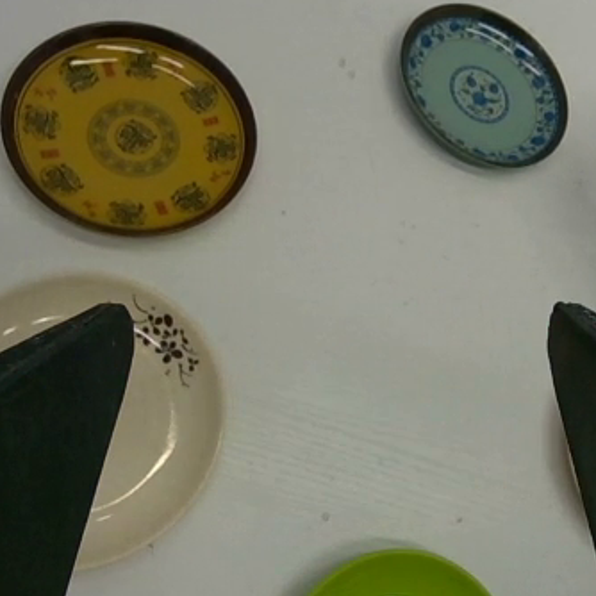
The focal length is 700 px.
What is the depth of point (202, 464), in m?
0.381
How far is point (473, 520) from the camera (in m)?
0.425
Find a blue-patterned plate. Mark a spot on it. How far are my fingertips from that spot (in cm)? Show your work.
Where the fingertips would meet: pixel (337, 318), depth ~ 14.9 cm
Blue-patterned plate: pixel (486, 90), depth ~ 56.2 cm
Forward = object depth - fingertip depth = 56.2 - 14.9 = 41.3 cm
Right of the fingertips ~ 10.3 cm
Down from the fingertips ~ -13.9 cm
Straight-line distance = sqrt(forward**2 + right**2 + down**2) = sqrt(41.3**2 + 10.3**2 + (-13.9)**2) = 44.8 cm
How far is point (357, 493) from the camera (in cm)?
40.6
